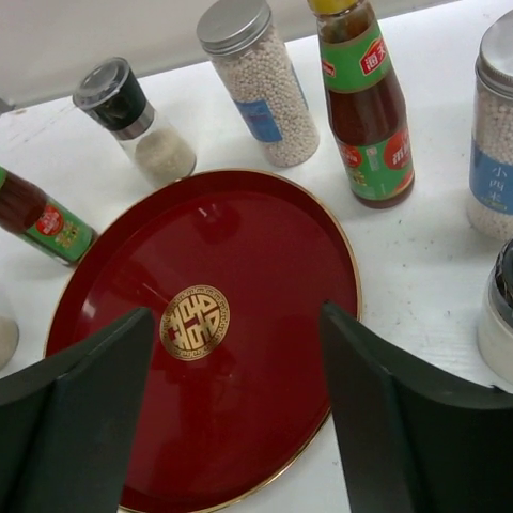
Confirm or deny: the gold emblem is wider than 3 centimetres.
[a] Yes
[b] No
[a]
How much distance separates the camera from the gold emblem?
[a] 11 centimetres
[b] 21 centimetres
[c] 6 centimetres
[d] 38 centimetres
[d]
For this image, determine the depth of the red tray.
[a] 19 centimetres
[b] 39 centimetres
[b]
